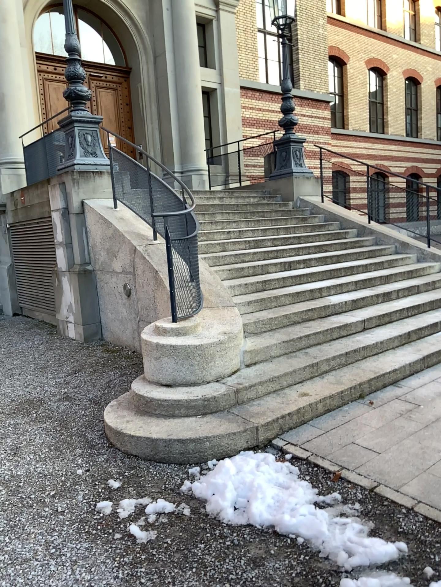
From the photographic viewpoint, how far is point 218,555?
2.31m

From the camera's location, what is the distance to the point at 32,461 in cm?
328

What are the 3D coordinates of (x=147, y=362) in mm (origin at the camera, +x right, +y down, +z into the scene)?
(-562, 584, 3766)

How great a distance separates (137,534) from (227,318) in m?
2.07

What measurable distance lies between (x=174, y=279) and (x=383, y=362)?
209 centimetres

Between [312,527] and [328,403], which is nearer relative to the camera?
[312,527]

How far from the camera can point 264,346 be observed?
436 centimetres

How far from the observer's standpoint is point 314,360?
434 cm

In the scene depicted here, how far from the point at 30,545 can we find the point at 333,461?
5.94 ft

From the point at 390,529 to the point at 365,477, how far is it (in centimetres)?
47

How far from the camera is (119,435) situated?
3342 mm

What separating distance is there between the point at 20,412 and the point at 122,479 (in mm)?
1479

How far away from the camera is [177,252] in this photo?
170 inches

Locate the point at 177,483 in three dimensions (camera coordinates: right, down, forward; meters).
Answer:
(-0.26, 1.18, 2.92)

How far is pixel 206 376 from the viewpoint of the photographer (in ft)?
12.4

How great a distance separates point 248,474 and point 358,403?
1.43 meters

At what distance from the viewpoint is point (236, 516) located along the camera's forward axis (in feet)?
8.41

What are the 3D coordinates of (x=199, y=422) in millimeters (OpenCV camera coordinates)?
(-136, 936, 3369)

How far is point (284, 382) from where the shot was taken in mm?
3967
